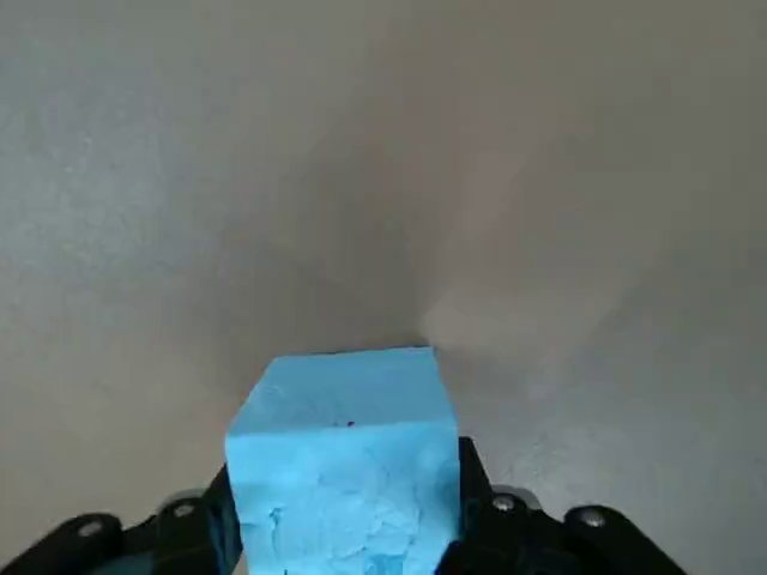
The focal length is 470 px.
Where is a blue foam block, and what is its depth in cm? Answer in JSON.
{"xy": [342, 440], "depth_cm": 11.6}
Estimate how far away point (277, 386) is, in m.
0.145
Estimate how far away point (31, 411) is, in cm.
17.4
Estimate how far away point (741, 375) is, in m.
0.177
